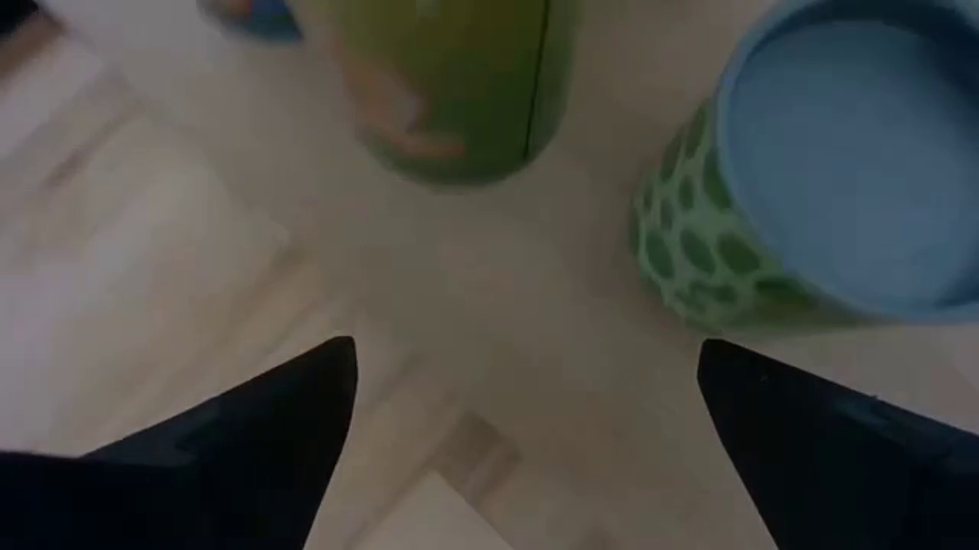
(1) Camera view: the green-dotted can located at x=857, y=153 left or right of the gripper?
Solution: right
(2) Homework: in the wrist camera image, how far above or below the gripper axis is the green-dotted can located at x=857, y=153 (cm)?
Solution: up 4.6
